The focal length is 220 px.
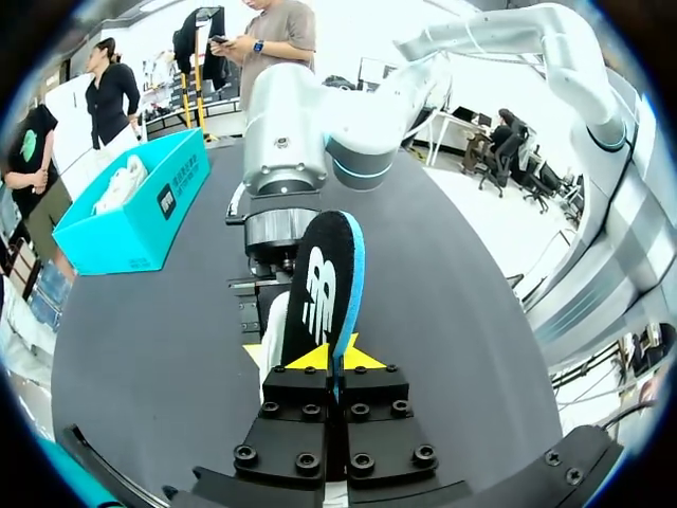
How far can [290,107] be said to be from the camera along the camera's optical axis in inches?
7.98

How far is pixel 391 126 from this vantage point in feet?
0.778

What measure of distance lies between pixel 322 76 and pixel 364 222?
9.120 feet

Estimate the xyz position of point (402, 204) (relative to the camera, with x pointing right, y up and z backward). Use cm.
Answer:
(15.1, 12.6, -48.9)

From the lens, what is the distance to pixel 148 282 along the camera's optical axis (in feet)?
0.933

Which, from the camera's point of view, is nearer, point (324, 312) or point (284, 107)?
point (324, 312)

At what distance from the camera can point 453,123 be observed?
8.966 ft

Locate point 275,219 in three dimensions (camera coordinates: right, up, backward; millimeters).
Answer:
(-42, 28, -150)

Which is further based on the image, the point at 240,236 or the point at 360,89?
the point at 360,89

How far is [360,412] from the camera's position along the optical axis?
0.065 metres

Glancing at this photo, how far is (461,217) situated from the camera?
0.492m

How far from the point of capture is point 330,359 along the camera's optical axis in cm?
10.1

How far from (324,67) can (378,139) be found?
2.851 meters

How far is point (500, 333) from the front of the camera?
0.941ft

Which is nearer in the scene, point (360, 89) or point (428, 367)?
point (428, 367)

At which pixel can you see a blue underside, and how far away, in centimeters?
(357, 265), 10.2 centimeters

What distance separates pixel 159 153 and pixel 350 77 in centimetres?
268.7

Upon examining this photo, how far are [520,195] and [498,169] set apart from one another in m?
1.070
